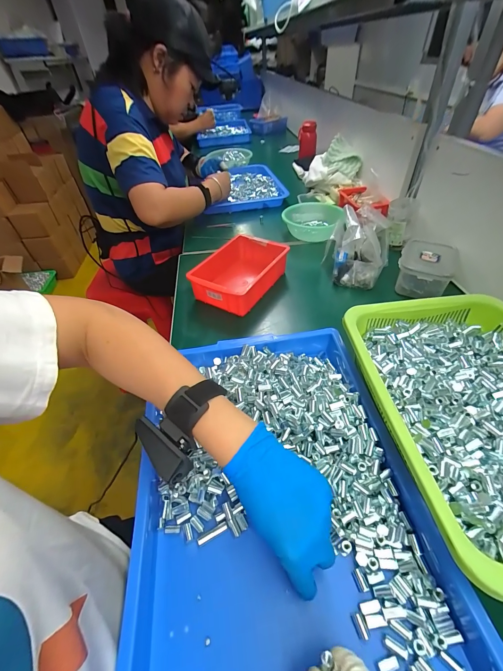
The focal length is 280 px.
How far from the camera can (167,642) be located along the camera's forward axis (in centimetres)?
24.6

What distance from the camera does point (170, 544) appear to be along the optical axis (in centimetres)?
29.5

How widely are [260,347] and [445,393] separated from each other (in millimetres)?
242

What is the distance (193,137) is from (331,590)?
185.9 centimetres

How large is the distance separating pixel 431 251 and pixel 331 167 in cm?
51.7

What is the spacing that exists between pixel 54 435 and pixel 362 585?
137.4 cm

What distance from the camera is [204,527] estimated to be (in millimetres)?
301

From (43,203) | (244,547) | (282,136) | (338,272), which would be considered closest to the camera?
(244,547)

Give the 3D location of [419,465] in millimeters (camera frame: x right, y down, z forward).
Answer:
(163, 127, 274)

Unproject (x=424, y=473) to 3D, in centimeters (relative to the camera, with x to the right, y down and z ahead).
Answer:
(16.5, 13.2, 26.8)

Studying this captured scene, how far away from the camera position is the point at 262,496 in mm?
237

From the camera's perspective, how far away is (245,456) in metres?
0.251

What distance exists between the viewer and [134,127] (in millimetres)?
740

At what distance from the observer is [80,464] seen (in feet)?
3.832

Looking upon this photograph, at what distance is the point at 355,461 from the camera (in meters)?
0.310

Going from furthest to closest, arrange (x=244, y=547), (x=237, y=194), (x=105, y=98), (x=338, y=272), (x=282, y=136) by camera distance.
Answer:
(x=282, y=136) → (x=237, y=194) → (x=105, y=98) → (x=338, y=272) → (x=244, y=547)

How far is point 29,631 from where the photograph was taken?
0.516 feet

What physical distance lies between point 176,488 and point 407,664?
0.811ft

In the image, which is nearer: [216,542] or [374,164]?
[216,542]

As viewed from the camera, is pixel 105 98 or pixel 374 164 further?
pixel 374 164

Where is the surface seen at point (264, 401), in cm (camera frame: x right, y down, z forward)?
(1.6, 8.2, 34.6)

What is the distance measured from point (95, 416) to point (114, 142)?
1.126 metres

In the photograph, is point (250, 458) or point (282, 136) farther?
point (282, 136)
